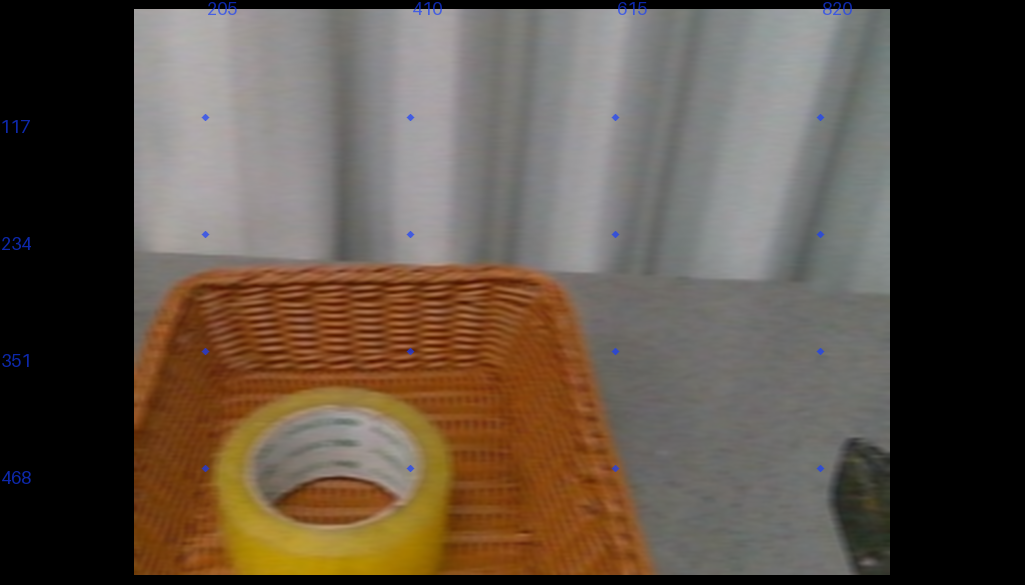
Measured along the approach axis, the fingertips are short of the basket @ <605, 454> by 9.1 inches.
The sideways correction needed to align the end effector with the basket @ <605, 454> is 3.7 inches to the right.
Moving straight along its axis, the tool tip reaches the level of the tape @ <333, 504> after 10.1 inches.
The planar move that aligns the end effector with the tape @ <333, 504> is 1.5 inches to the left and 10.5 inches down.
